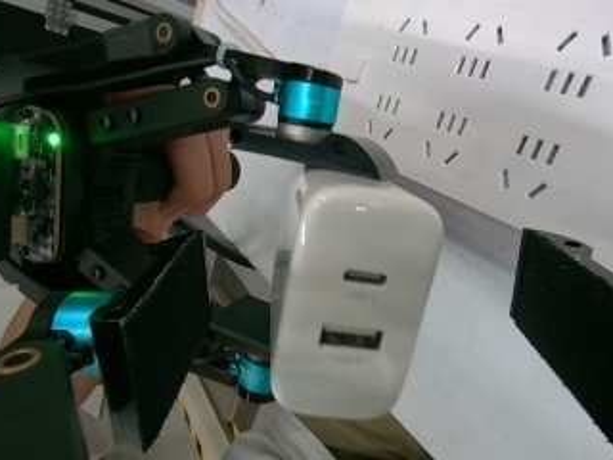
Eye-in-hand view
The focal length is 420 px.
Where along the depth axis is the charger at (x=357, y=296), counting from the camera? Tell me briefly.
6.5 cm or so.
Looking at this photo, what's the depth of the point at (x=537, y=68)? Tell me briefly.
15.7 cm.
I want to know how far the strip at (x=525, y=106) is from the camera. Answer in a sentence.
It's 16.0 cm away.
